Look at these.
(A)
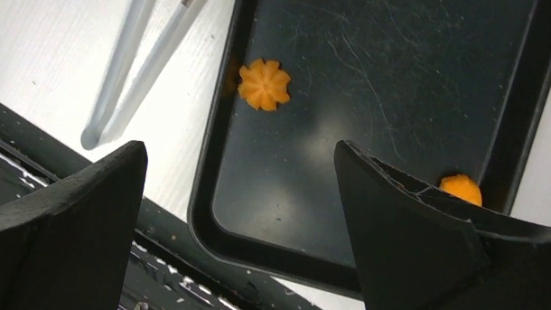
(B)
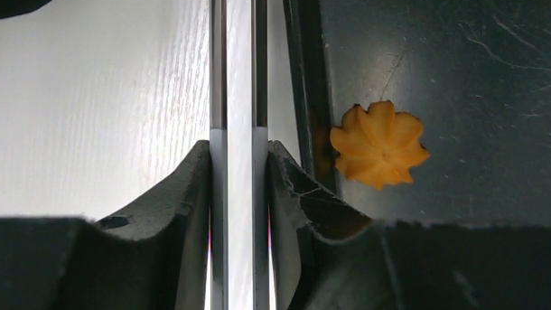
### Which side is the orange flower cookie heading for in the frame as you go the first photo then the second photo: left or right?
right

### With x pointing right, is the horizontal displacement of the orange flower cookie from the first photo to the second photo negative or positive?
positive

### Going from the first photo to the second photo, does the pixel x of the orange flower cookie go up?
yes

